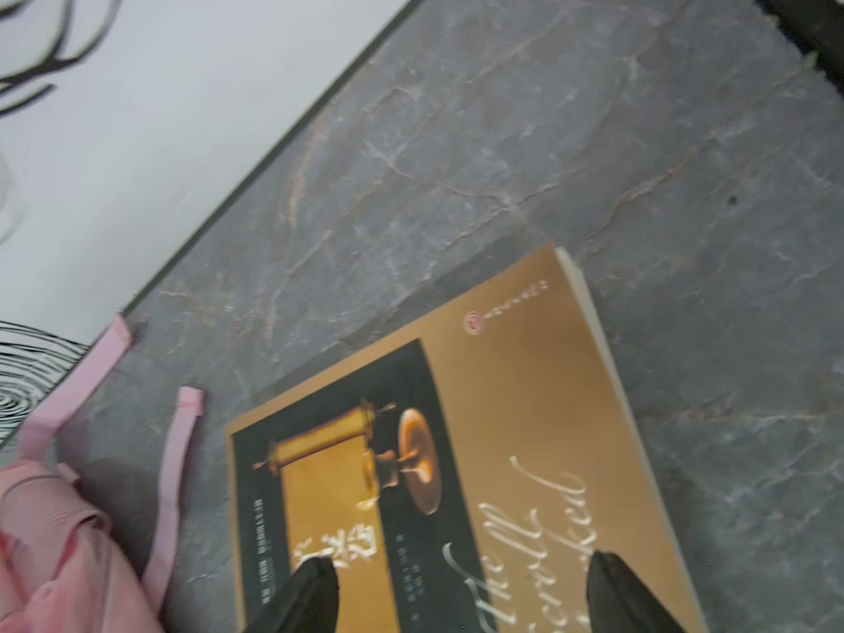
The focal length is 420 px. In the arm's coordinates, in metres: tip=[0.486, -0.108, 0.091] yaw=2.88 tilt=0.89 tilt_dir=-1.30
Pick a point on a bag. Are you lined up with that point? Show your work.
Bag: pixel (21, 588)
Spot straight below the gripper: (544, 536)
Gap right in the image ≈ -0.343 m
Gap up in the image ≈ -0.052 m
Image right, in the arm's axes = (cos(yaw), sin(yaw)) = (cos(2.88), sin(2.88)) = (-0.966, 0.259)
Image up, in the arm's axes = (-sin(yaw), cos(yaw)) = (-0.259, -0.966)
Move = gap right × image right + gap up × image up = -0.343 × (-0.966, 0.259) + (-0.052) × (-0.259, -0.966) = (0.345, -0.039) m
New position = tip + move = (0.486, -0.108) + (0.345, -0.039) = (0.831, -0.147) m
Length of the move = √(0.345² + (-0.039)²) = 0.347 m
Lined up (within 0.02 m)? 0.347 ≥ 0.02, so no
